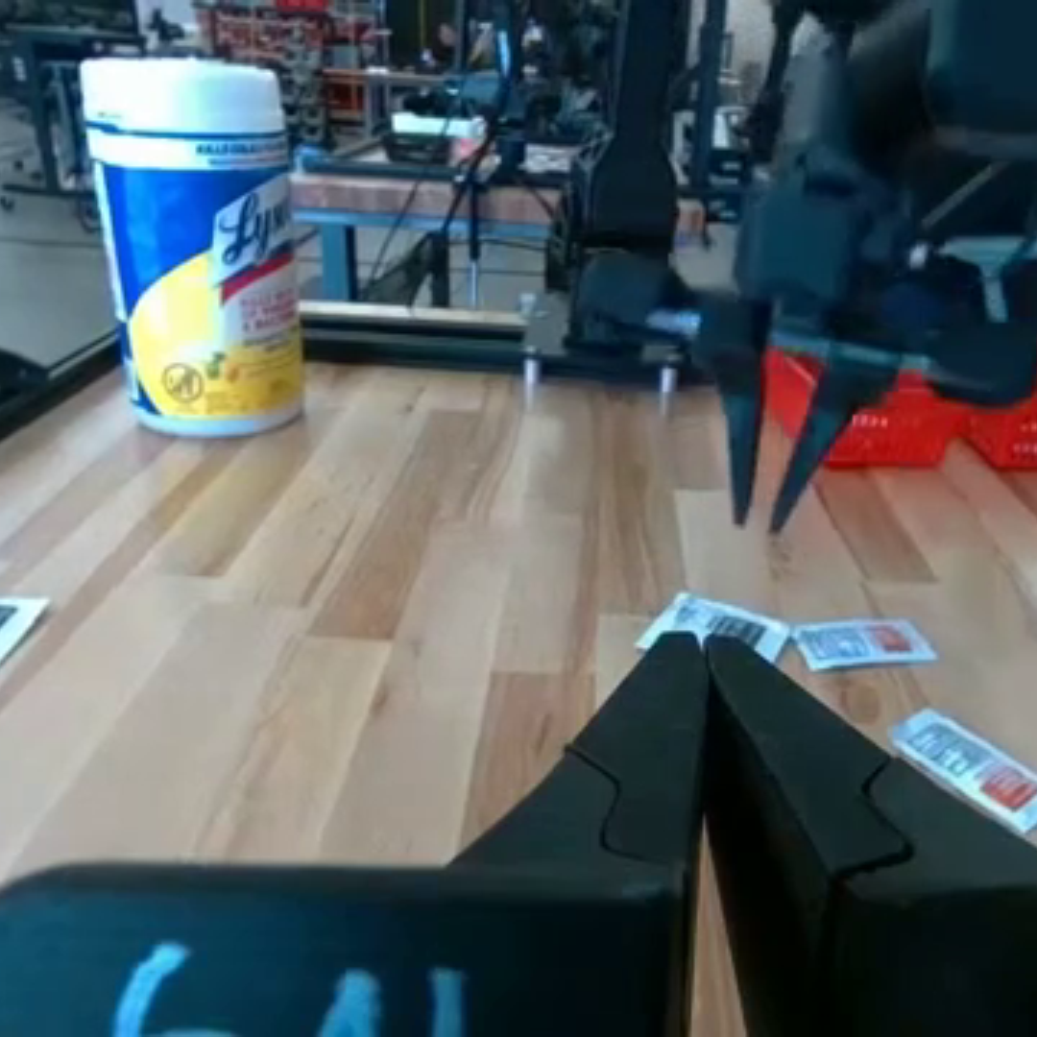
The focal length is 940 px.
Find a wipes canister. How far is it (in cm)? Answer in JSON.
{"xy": [182, 116], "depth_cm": 50.1}
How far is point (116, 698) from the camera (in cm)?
35.9
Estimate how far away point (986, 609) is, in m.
0.461
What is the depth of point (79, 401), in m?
0.628
